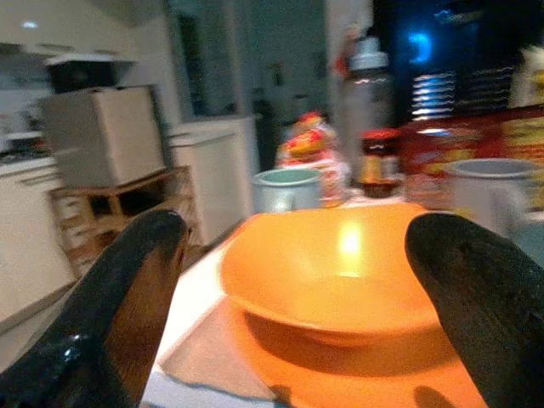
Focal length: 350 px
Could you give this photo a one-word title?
Kitchen

Please report the distance between the lens and the pale green mug at pixel (x=288, y=188). Give it in millimeters.
393 mm

What's the range from the camera to the grey mug at pixel (x=489, y=192) (millimeters)?
337 mm

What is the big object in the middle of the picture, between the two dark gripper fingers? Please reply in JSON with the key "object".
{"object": "orange bowl"}

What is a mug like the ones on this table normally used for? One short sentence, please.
A mug is normally used for drinking hot drinks such as tea or coffee.

